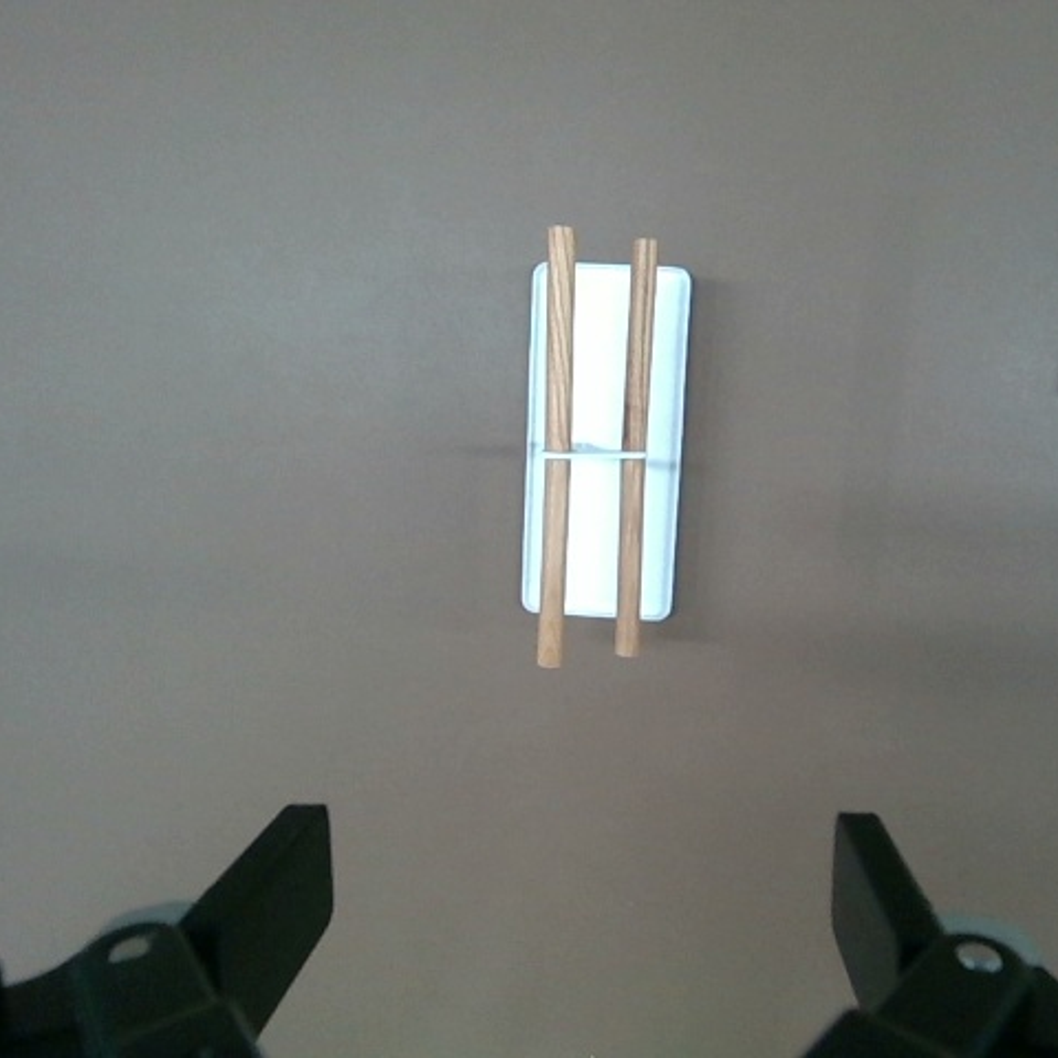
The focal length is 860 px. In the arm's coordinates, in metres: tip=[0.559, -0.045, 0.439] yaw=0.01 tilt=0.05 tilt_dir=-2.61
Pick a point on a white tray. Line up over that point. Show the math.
White tray: at (611, 437)
Spot straight below the gripper: (651, 558)
Gap right in the image ≈ -0.023 m
Gap up in the image ≈ 0.082 m
Image right, in the arm's axes = (cos(yaw), sin(yaw)) = (cos(0.01), sin(0.01)) = (1.000, 0.010)
Image up, in the arm's axes = (-sin(yaw), cos(yaw)) = (-0.010, 1.000)
Move = gap right * image right + gap up * image up = -0.023 * (1.000, 0.010) + 0.082 * (-0.010, 1.000) = (-0.024, 0.082) m
Target = tip + move = (0.559, -0.045) + (-0.024, 0.082) = (0.535, 0.037) m
Distance to move = sqrt((-0.024)^2 + 0.082^2) = 0.085 m
Lined up before moving (within 0.02 m)? 0.085 >= 0.02, so no
